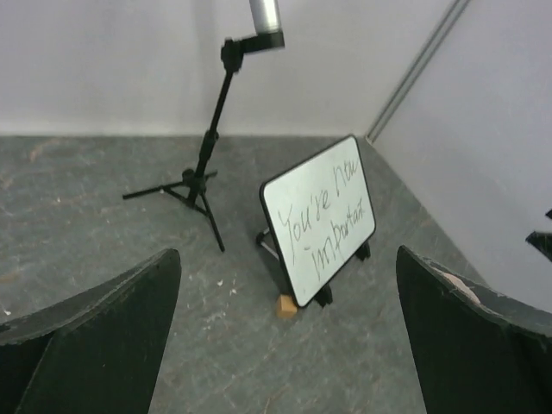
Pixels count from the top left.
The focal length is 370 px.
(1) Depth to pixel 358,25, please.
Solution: 31.4 in.
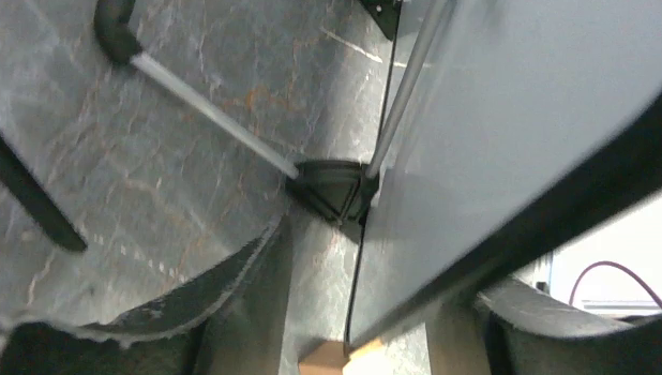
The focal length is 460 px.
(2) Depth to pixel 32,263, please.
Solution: 5.2 in.
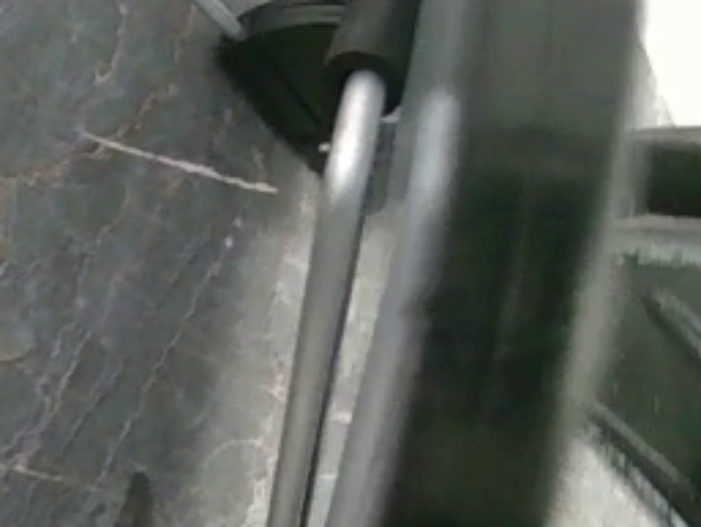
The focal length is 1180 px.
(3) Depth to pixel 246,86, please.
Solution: 12.2 in.
